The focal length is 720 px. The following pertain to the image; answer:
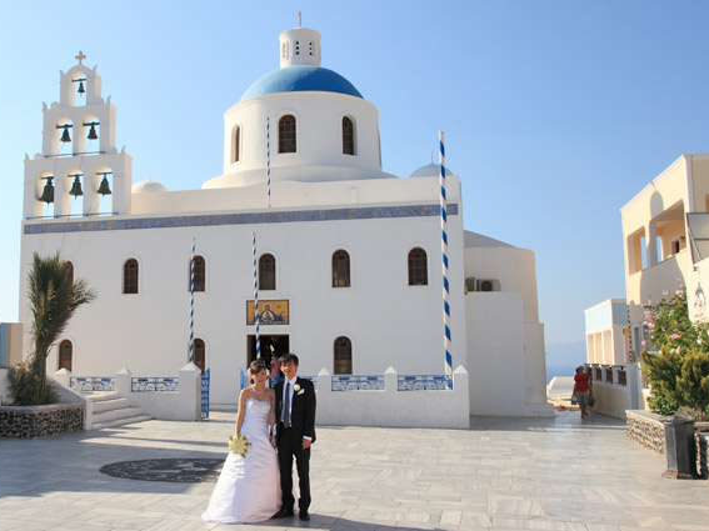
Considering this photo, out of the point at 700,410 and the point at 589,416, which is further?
the point at 589,416

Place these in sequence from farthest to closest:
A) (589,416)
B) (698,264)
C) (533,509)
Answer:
(589,416)
(698,264)
(533,509)

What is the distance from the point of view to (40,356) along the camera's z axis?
41.7 feet

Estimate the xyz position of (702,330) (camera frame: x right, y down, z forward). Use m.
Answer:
(4.88, 0.91, 10.19)

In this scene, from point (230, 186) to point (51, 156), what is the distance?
15.9 ft

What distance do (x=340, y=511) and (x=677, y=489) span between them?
3699 millimetres

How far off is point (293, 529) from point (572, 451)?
639cm

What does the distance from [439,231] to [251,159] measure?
21.5ft

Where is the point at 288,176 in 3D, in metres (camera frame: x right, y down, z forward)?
(-1.88, -2.52, 20.33)

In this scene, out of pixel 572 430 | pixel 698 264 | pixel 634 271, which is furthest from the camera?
pixel 634 271

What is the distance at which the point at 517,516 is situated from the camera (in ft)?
20.8

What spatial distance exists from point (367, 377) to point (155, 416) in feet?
15.2

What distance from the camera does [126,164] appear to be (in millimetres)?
19068

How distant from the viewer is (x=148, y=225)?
1855 centimetres

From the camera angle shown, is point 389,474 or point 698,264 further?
point 698,264

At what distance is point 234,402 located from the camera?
57.3 feet

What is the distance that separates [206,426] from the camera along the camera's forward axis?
1391 cm

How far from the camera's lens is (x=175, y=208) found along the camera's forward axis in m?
20.5

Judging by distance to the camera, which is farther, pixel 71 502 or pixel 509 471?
pixel 509 471

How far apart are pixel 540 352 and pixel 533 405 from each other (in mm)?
2930

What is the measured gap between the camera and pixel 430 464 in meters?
9.39

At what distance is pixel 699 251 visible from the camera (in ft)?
40.6

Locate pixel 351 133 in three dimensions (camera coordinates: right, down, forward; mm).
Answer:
(-79, -3987, 21581)
